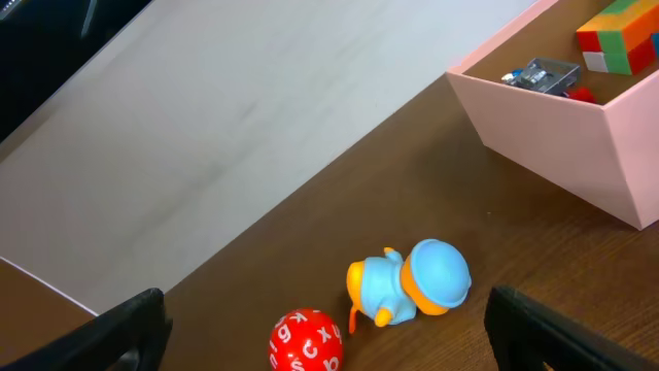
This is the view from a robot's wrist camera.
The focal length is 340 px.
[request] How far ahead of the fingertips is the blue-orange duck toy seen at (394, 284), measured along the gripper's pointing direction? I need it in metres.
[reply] 0.142
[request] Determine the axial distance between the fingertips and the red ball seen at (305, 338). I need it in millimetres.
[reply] 114
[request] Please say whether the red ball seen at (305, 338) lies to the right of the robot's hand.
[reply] no
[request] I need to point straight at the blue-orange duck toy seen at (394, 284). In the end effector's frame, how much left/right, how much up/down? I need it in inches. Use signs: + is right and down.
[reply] 2.1, 4.8
